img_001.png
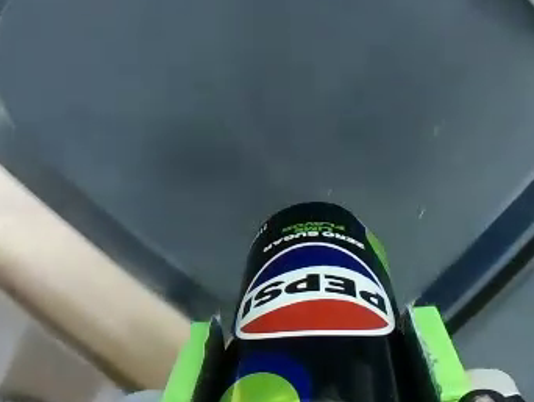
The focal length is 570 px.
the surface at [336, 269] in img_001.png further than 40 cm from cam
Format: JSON {"result": false}
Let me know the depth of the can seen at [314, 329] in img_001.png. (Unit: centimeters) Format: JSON {"result_cm": 12.5}
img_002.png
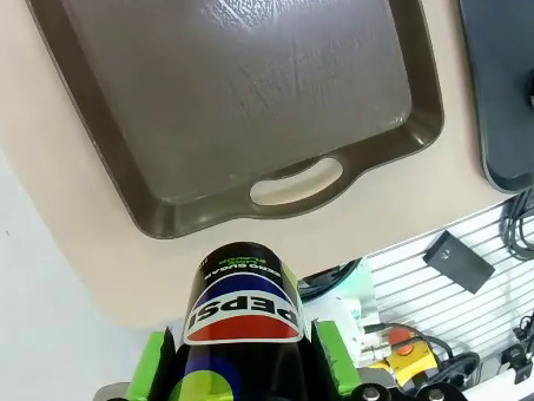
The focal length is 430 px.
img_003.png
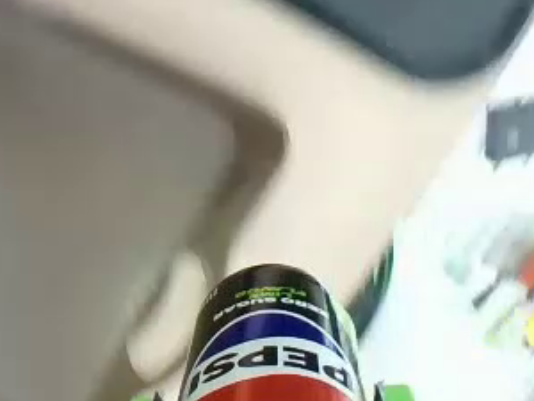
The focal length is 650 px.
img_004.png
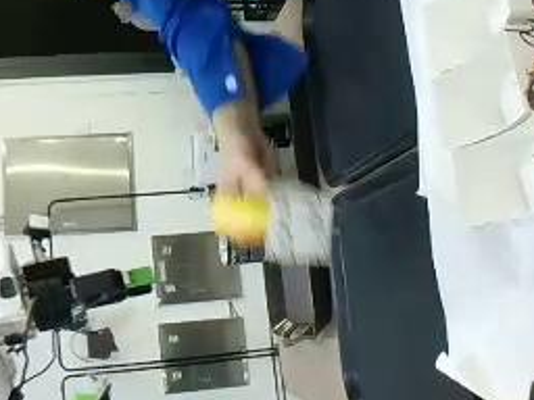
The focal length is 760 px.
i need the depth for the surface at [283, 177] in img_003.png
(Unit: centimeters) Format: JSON {"result_cm": 37.0}
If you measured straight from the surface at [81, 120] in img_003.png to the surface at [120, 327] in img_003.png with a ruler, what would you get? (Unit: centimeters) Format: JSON {"result_cm": 13.2}
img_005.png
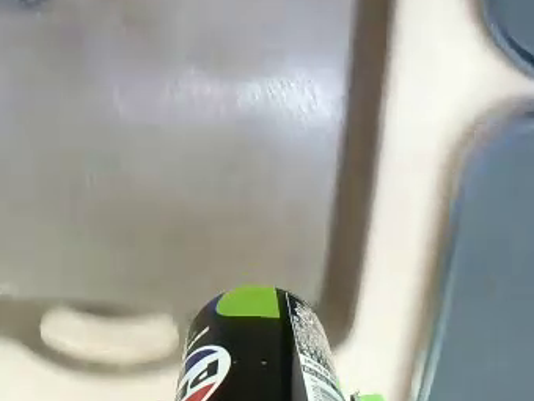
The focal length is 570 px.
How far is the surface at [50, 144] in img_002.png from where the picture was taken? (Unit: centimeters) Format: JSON {"result_cm": 33.6}
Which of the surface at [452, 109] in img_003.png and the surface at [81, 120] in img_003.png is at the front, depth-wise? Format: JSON {"result": "surface at [81, 120] in img_003.png"}
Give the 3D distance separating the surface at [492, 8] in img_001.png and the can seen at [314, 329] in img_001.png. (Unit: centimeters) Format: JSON {"result_cm": 16.9}
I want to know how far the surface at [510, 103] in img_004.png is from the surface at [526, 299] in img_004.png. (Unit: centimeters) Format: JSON {"result_cm": 12.6}
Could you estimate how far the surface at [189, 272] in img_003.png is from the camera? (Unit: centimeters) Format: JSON {"result_cm": 37.0}
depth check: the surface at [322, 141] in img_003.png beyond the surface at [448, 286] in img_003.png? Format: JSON {"result": false}
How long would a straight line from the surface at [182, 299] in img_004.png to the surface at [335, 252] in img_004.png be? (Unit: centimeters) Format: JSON {"result_cm": 253.5}
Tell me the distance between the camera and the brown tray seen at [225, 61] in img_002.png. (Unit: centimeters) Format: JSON {"result_cm": 32.9}
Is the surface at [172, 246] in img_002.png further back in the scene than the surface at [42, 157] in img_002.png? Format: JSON {"result": true}
